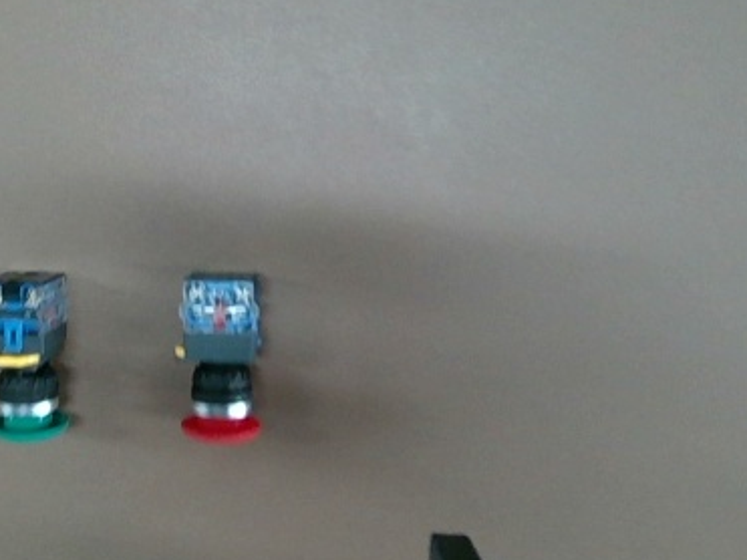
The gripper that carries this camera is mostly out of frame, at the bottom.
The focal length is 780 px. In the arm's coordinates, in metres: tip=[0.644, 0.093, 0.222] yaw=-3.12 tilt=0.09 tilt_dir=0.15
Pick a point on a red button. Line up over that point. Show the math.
Red button: at (220, 355)
Going straight down, the gripper lands at: (273, 331)
Offset right in the image ≈ -0.022 m
Offset up in the image ≈ -0.006 m
Image right, in the arm's axes = (cos(yaw), sin(yaw)) = (cos(-3.12), sin(-3.12)) = (-1.000, -0.022)
Image up, in the arm's axes = (-sin(yaw), cos(yaw)) = (0.022, -1.000)
Move = offset right × image right + offset up × image up = -0.022 × (-1.000, -0.022) + (-0.006) × (0.022, -1.000) = (0.022, 0.006) m
Target = tip + move = (0.644, 0.093) + (0.022, 0.006) = (0.666, 0.099) m
Distance to move = √(0.022² + 0.006²) = 0.023 m
Lined up to begin with (within 0.02 m)? 0.023 ≥ 0.02, so no
